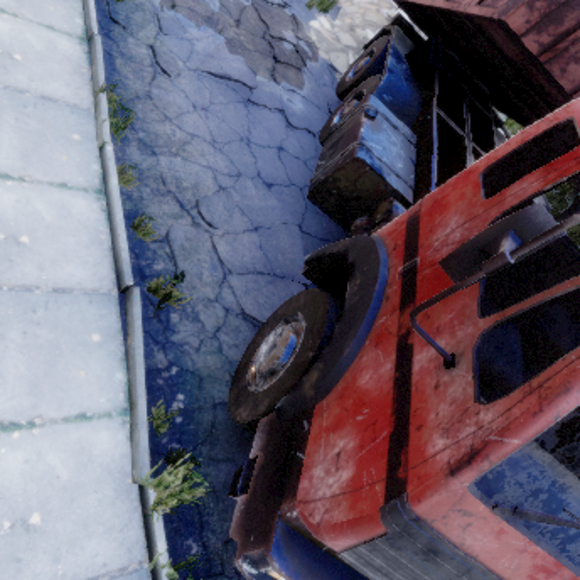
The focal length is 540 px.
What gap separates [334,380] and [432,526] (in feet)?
3.60

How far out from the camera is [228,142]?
21.2ft

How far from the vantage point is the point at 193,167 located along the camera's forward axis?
586 centimetres

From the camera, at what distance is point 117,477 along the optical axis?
13.2 feet

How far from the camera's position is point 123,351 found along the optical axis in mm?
4441

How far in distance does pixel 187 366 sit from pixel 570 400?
10.9 feet

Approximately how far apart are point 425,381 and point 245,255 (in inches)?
132

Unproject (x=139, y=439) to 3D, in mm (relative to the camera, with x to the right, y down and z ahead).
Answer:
(-1084, 1042, 4088)

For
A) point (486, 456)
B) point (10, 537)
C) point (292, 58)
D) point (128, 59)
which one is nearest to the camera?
point (486, 456)

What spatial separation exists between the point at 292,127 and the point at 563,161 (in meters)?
5.17

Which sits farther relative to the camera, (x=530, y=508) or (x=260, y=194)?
(x=260, y=194)

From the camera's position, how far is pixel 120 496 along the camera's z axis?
3.99m

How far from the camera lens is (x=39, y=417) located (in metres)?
3.85

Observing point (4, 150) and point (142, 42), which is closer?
point (4, 150)

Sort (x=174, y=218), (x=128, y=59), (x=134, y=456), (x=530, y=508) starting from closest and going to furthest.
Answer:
(x=530, y=508) < (x=134, y=456) < (x=174, y=218) < (x=128, y=59)

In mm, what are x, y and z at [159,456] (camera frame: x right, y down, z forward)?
(-980, 1215, 4284)

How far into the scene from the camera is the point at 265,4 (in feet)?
28.7

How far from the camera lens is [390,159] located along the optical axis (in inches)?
222

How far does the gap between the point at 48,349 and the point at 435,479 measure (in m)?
2.94

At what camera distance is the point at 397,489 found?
8.18 ft

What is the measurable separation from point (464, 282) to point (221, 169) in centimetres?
441

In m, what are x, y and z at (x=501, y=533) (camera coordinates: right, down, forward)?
(0.91, 1.02, 2.43)
